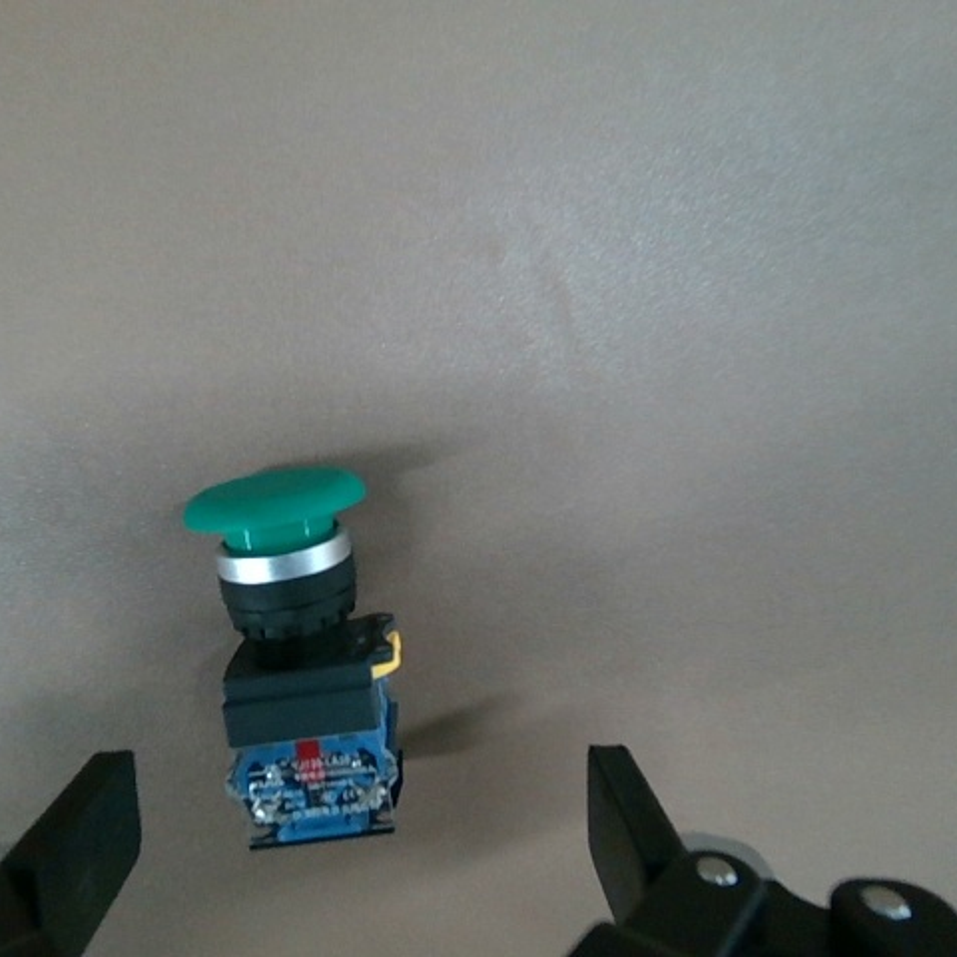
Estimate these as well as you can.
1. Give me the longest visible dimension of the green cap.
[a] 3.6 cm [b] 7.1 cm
[a]
